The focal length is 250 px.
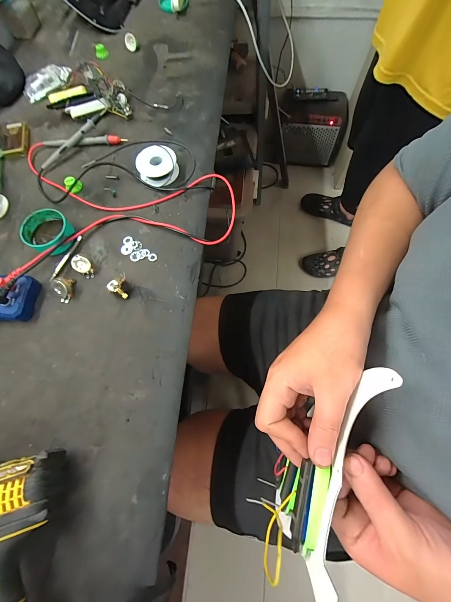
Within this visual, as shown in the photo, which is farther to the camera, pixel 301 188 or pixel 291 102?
pixel 301 188

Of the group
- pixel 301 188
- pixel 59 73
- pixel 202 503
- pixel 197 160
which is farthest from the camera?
pixel 301 188

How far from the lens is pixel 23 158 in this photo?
41.9 cm

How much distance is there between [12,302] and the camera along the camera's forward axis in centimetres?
31.0

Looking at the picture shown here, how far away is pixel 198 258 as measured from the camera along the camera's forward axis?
0.351m

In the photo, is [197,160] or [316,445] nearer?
[316,445]

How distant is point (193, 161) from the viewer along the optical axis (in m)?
0.414

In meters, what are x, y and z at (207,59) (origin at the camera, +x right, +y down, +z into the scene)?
(-0.036, -0.474, 0.495)

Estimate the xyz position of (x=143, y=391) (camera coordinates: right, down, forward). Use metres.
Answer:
(-0.096, 0.106, 0.294)

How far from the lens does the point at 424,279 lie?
0.237 m

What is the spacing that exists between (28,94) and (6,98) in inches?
1.55

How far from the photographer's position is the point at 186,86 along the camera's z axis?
0.472m

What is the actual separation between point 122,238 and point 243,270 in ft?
2.849

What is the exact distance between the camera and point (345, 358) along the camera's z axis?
0.733 ft

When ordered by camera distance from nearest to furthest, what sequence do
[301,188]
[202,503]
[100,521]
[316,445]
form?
[316,445]
[100,521]
[202,503]
[301,188]

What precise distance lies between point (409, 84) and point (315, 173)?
93.2cm

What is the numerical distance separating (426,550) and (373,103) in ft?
2.825

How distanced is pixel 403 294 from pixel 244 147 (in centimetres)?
83.2

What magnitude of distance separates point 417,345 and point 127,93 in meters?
0.573

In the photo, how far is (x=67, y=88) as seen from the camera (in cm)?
42.6

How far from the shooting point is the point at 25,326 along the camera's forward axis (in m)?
0.322

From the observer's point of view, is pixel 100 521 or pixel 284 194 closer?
pixel 100 521

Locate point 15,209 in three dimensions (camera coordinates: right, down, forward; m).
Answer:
(-0.325, -0.142, 0.390)
